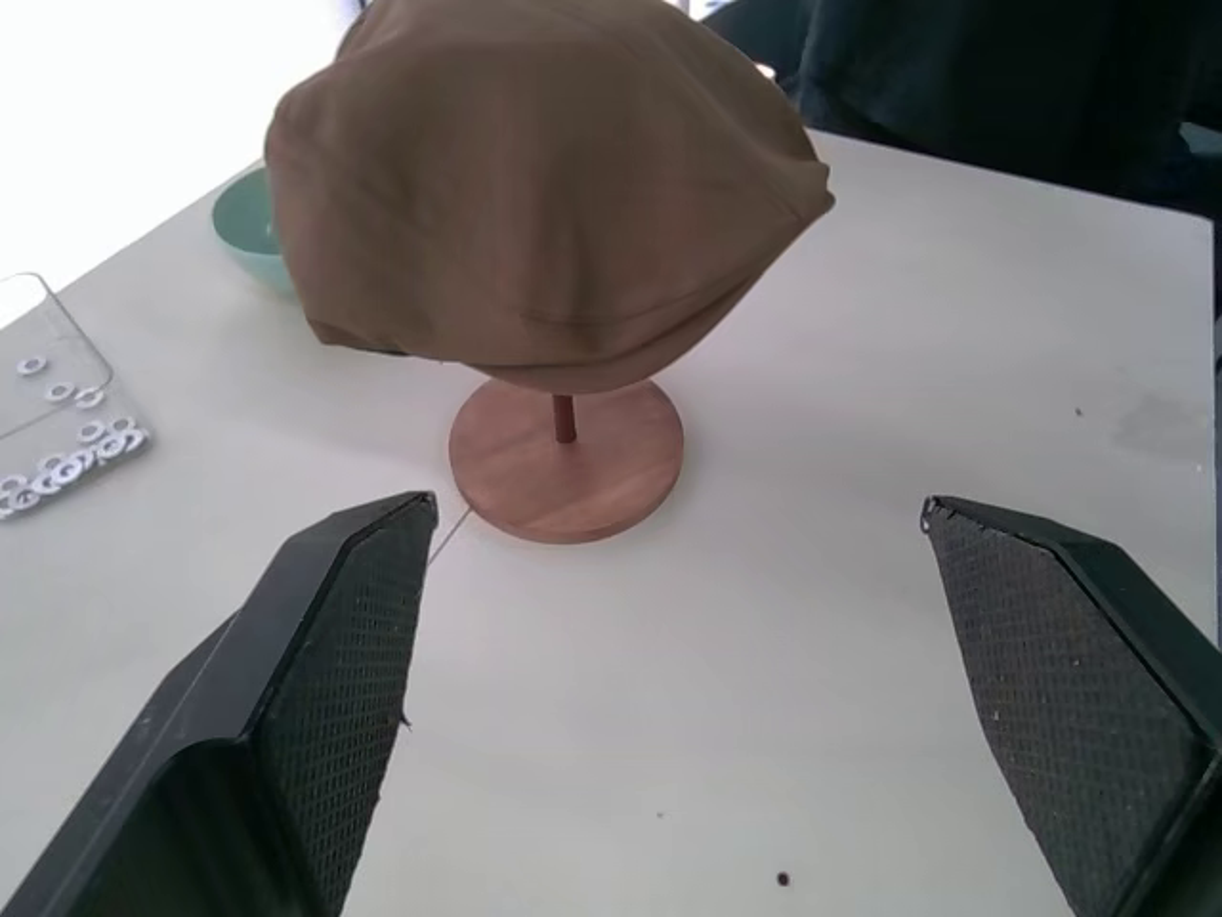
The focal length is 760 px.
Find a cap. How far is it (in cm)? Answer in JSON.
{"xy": [545, 191], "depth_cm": 24.5}
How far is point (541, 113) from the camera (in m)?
0.242
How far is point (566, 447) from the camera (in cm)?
42.9
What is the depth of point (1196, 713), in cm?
5.8
